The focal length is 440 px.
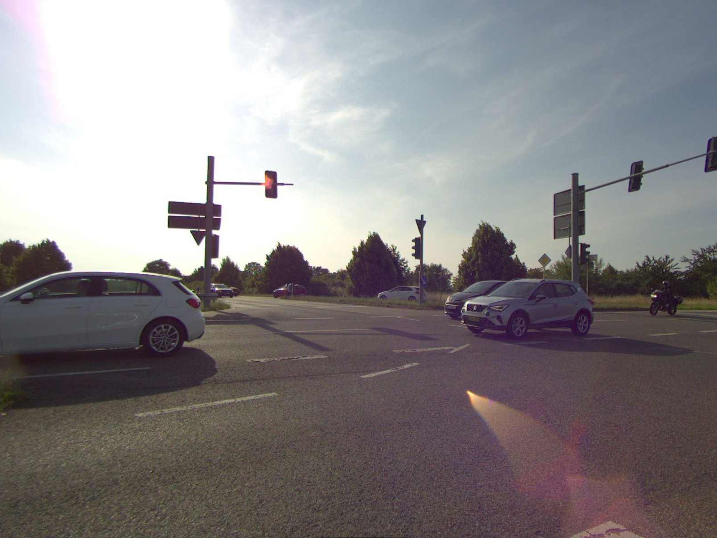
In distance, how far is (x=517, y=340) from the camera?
10.6m

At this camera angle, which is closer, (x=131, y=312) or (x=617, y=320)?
(x=131, y=312)

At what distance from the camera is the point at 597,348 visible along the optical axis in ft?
31.4

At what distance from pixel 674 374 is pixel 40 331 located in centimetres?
1003

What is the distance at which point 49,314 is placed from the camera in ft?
22.7

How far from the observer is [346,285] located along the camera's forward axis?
52.4m

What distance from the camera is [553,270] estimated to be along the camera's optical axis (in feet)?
189

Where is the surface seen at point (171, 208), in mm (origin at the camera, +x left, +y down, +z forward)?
(9258, -2891, 22089)

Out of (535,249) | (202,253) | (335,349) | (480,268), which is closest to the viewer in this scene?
(335,349)

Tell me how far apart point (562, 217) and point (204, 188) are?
65.5ft

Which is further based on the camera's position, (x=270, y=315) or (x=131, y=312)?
(x=270, y=315)

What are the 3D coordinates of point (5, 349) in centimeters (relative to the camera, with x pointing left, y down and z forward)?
(530, 116, 672)

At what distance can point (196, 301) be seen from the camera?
315 inches

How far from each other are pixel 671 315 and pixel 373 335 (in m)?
15.6

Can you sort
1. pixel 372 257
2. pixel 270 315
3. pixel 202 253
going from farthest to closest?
1. pixel 372 257
2. pixel 202 253
3. pixel 270 315

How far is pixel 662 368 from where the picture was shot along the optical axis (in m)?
7.50

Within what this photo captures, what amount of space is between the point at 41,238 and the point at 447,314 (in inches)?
2107

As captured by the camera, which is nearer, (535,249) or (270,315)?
(270,315)

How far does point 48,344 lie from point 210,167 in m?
16.9

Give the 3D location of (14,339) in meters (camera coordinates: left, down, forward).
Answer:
(5.20, 1.03, 6.77)

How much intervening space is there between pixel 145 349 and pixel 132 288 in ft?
3.53

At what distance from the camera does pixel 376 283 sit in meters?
51.5

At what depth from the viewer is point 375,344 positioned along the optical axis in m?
9.47
